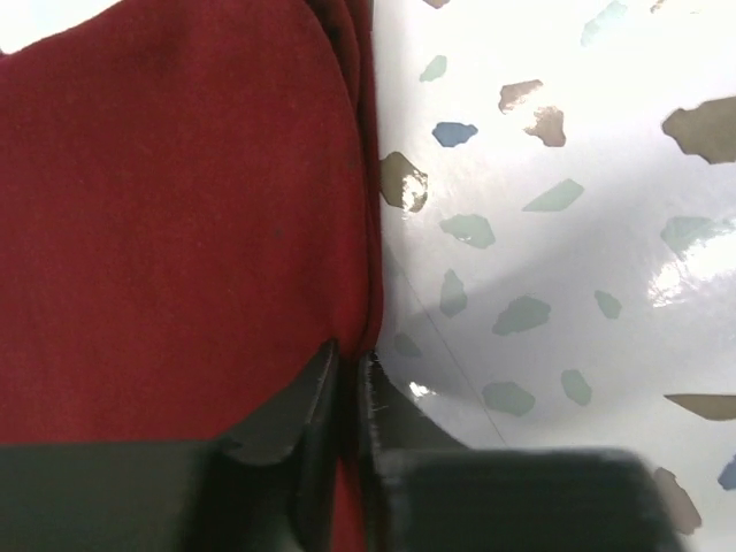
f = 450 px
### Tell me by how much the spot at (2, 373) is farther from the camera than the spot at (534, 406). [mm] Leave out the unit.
67

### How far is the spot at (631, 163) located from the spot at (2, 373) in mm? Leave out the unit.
260

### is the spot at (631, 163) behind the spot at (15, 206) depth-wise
No.

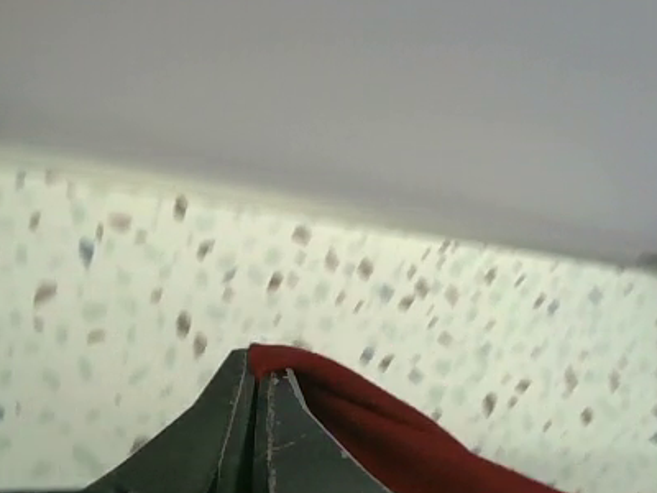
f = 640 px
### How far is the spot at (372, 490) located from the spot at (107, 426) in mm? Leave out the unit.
446

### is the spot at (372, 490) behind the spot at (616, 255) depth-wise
No.

